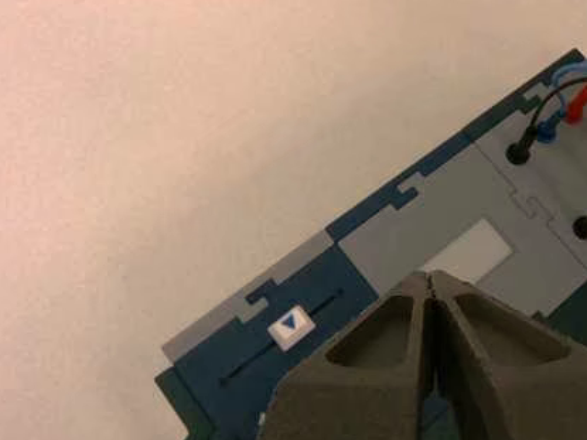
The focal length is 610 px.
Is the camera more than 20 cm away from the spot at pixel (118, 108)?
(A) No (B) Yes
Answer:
B
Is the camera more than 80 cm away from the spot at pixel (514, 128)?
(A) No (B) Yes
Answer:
A
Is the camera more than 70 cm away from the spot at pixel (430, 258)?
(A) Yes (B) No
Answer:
B
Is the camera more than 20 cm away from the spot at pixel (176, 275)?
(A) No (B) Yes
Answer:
B
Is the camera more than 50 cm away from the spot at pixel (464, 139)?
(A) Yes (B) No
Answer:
B
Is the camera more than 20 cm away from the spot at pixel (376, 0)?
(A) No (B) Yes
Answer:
B
